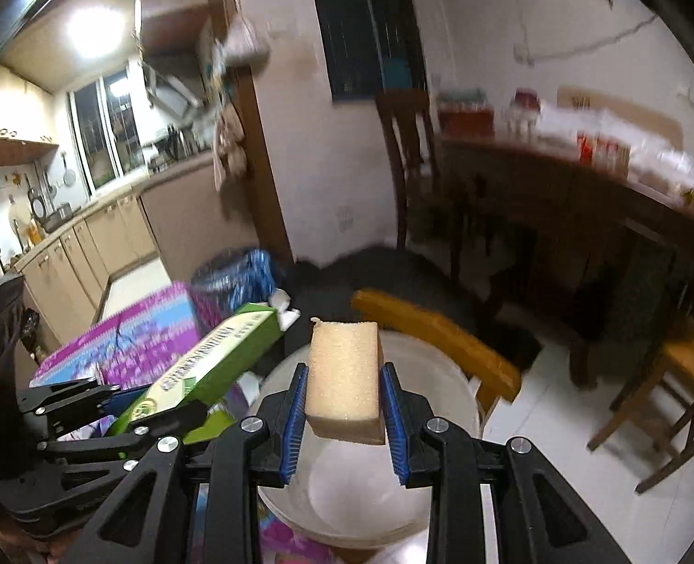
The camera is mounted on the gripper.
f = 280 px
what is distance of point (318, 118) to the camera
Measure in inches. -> 43.1 in.
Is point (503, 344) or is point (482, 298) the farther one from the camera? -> Point (482, 298).
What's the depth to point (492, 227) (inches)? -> 54.9 in.
